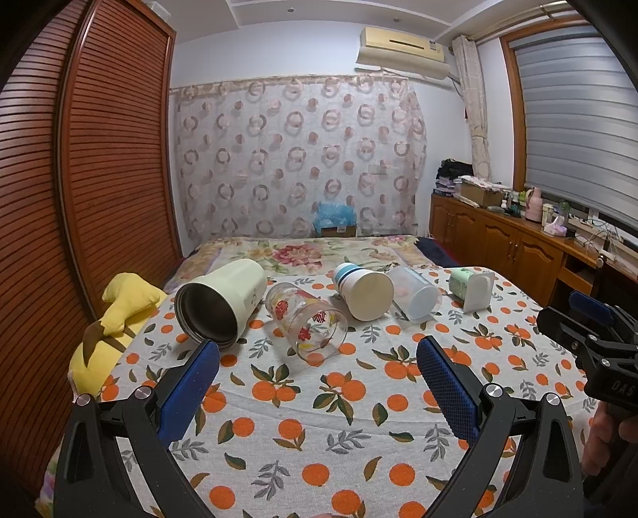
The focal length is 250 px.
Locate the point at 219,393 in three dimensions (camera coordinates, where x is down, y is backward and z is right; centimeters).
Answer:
(12.6, -21.4, -10.1)

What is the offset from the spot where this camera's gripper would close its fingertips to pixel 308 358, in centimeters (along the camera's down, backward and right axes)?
(6.4, -13.7, -1.2)

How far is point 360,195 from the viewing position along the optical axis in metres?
2.145

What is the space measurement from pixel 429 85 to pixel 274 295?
2.591 meters

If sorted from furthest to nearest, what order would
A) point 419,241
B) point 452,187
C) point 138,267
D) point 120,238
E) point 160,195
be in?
point 452,187 → point 419,241 → point 160,195 → point 138,267 → point 120,238

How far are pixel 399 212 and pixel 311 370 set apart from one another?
218.5 cm

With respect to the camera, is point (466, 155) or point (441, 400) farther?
point (466, 155)

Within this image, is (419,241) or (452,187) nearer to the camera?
(419,241)

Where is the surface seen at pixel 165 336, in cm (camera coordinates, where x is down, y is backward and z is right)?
(9.3, -29.2, -21.9)

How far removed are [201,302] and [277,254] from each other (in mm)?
1049

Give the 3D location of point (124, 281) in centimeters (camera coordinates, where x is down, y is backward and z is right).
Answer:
(2.6, -47.6, -49.1)

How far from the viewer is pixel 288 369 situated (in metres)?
0.253

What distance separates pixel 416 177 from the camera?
207.0cm

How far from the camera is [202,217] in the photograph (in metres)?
2.086

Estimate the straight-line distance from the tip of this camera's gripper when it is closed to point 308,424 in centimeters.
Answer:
11.7

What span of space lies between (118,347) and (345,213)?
1.995 meters

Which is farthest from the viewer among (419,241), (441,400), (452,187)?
(452,187)

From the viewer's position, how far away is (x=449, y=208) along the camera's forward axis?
1923 millimetres

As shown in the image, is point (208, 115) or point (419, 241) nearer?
point (419, 241)

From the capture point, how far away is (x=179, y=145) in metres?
1.767

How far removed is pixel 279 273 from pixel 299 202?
3.877 ft

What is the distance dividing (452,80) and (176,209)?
3099mm

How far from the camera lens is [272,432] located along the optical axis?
17.8cm

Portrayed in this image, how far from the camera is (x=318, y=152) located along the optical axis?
1.972 metres

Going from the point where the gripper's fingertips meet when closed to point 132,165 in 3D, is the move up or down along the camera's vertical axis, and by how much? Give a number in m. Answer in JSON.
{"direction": "up", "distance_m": 0.488}

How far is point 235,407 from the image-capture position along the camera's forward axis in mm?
201

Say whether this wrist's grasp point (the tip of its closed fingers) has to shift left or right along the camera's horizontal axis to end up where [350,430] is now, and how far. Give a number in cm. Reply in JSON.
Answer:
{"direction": "right", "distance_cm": 2.8}
